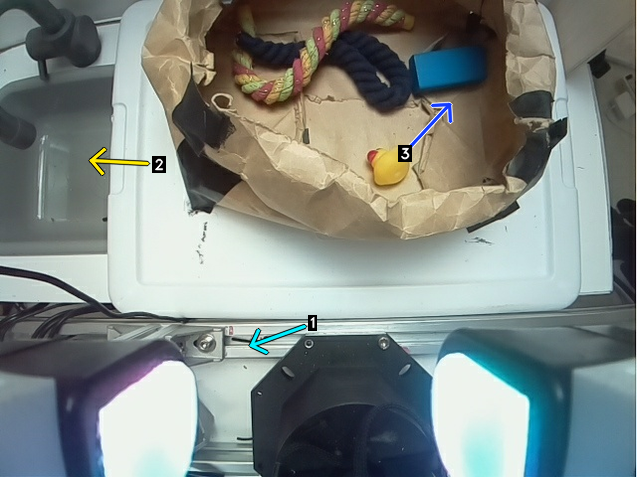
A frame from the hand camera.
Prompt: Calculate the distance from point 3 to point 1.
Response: about 10.8 in

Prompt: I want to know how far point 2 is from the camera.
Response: about 12.4 in

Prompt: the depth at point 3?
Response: about 11.2 in

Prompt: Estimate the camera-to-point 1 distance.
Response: about 11.3 in

